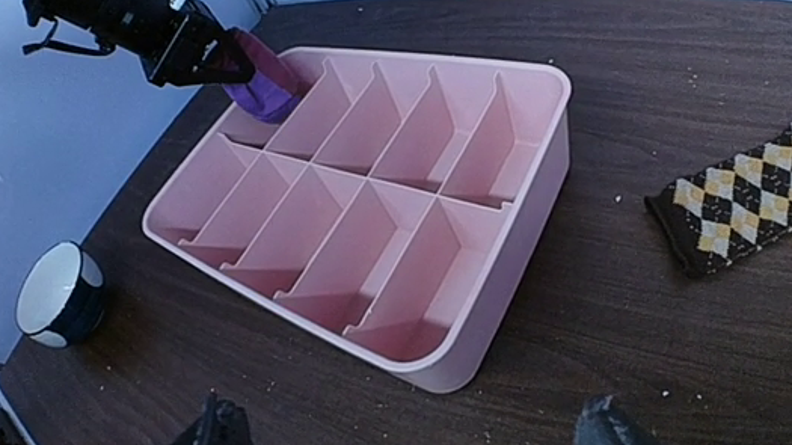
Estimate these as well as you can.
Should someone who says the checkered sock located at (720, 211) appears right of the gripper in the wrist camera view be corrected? no
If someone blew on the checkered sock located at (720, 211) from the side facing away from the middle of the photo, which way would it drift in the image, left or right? left
